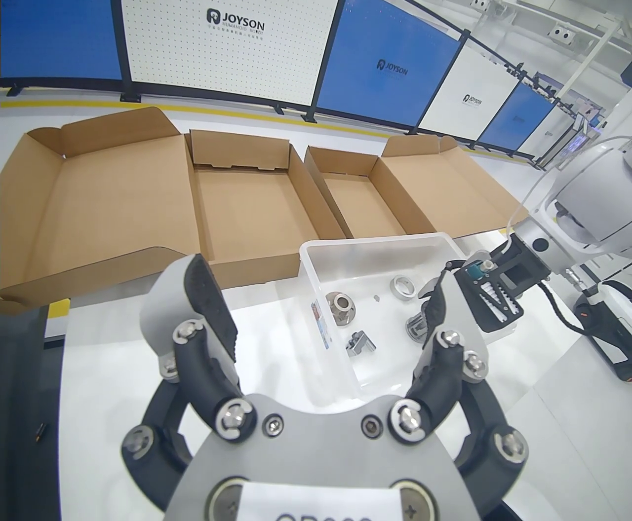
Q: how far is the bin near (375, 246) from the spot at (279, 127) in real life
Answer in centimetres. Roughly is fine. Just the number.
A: 168
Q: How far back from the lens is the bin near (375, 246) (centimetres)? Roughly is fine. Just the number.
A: 40
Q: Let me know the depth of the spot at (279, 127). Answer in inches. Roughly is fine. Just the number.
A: 68
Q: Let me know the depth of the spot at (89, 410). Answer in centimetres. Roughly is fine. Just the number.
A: 23
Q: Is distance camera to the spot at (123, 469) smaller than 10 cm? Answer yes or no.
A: No.
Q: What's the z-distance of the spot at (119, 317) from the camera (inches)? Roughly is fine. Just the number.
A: 12
